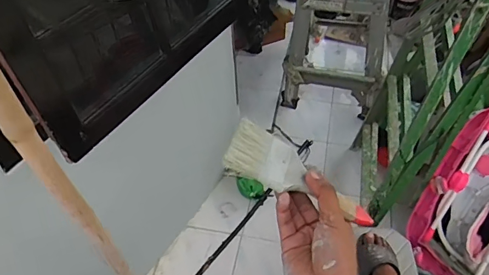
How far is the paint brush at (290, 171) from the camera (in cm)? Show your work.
Edges: (231, 139), (372, 224)
Physical size across the line of sight ≈ 17.1 cm
Size in the image = sqrt((372 - 231)^2 + (224 - 139)^2) = 165 px
Focal length ≈ 440 px
Depth = focal length * physical size / size in the image = 440 * 17.1 / 165 = 45.6 cm
